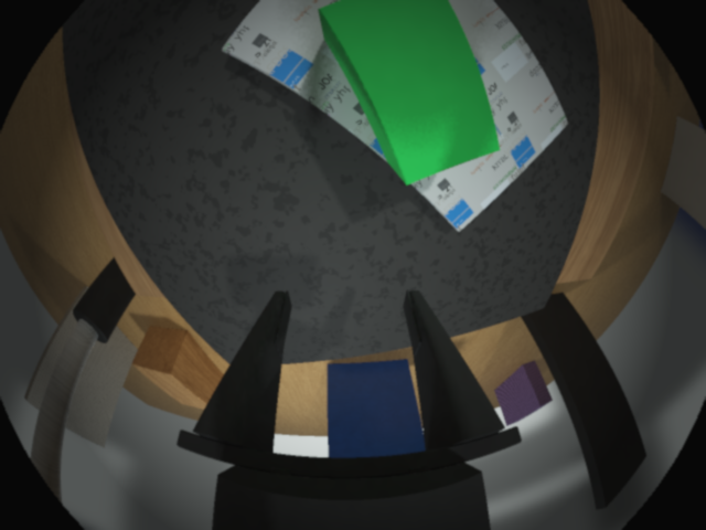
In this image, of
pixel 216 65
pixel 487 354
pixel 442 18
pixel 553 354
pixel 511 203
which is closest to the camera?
pixel 442 18

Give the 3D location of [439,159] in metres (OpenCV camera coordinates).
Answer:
(0.034, -0.041, 0.080)

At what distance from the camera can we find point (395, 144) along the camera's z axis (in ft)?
0.25

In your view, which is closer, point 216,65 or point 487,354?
point 216,65

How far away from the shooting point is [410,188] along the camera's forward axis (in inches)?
5.64

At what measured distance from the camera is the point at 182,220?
0.14m

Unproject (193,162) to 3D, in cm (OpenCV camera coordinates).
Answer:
(-10.4, -6.7, 11.9)

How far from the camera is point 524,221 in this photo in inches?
6.37

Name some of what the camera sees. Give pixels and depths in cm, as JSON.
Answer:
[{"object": "book", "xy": [504, 74], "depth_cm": 8.4}, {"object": "block", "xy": [413, 82], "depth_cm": 6.2}]

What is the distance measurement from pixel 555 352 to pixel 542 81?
143.4cm

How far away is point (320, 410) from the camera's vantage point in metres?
2.23

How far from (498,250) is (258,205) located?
196 mm

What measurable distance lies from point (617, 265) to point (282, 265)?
274.4 centimetres

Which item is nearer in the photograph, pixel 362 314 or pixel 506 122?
pixel 506 122

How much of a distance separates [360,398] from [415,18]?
1.56 m

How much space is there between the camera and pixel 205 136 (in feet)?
0.36

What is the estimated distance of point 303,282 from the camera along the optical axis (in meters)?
0.19

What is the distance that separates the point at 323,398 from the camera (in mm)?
1963
